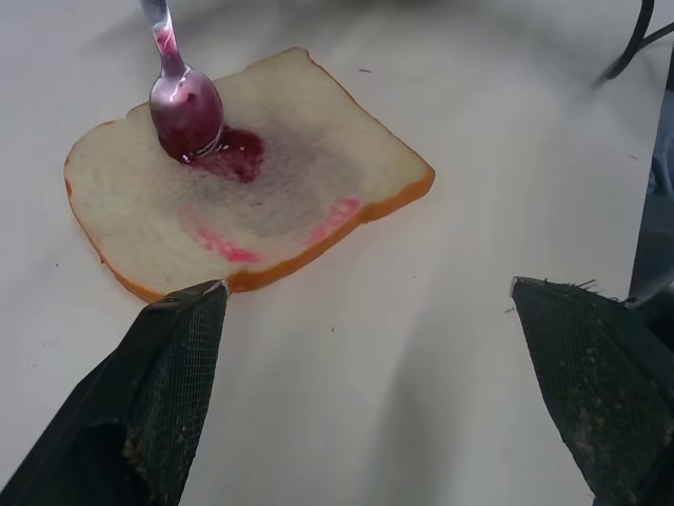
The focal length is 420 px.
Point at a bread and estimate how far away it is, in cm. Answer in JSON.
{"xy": [172, 226], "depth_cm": 15.2}
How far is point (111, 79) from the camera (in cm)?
19.6
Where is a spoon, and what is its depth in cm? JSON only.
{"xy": [185, 104], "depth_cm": 16.0}
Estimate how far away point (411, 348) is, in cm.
14.9
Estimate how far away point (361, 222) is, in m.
0.17
